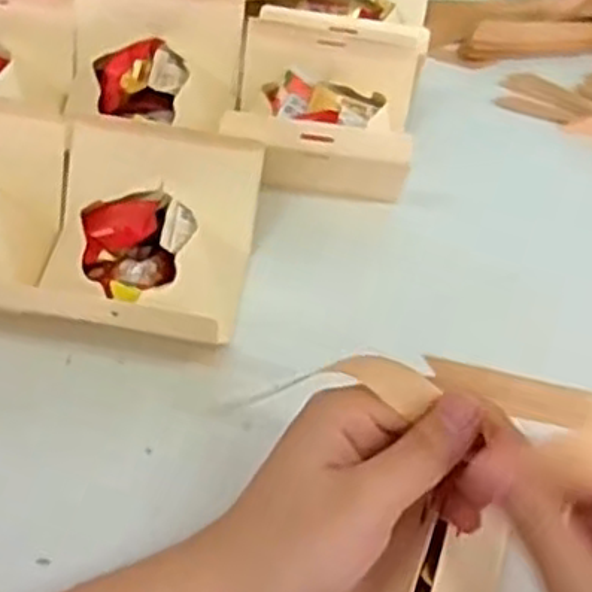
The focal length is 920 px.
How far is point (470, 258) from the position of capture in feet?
2.065

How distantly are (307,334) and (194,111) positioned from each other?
0.181m

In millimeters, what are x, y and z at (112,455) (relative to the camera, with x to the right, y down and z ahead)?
(-100, 86, 498)

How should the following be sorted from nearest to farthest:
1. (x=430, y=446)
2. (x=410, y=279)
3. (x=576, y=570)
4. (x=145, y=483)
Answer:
(x=576, y=570) → (x=430, y=446) → (x=145, y=483) → (x=410, y=279)

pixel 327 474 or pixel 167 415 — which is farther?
pixel 167 415

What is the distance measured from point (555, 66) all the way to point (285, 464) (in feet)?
1.739

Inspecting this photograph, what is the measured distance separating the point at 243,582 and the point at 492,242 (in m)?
0.349

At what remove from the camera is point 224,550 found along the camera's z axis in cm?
36.9

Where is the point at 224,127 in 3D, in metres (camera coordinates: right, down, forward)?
(-0.046, -0.108, 0.581)

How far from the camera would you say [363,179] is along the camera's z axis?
60.4cm

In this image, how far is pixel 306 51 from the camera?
67.6 cm

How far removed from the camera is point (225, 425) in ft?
1.661

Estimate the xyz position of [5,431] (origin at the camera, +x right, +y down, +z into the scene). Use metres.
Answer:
(-0.161, 0.075, 0.505)

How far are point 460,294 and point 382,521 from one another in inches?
10.46

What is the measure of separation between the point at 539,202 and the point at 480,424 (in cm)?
31.9

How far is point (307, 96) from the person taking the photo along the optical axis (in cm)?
65.9

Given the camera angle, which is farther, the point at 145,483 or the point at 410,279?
the point at 410,279

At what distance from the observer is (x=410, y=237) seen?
2.087ft

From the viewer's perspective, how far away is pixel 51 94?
691 millimetres

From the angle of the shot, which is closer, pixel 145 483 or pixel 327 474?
pixel 327 474

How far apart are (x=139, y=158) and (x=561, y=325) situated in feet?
0.960

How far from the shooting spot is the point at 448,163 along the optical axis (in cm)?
67.6

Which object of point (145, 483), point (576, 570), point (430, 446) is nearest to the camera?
point (576, 570)
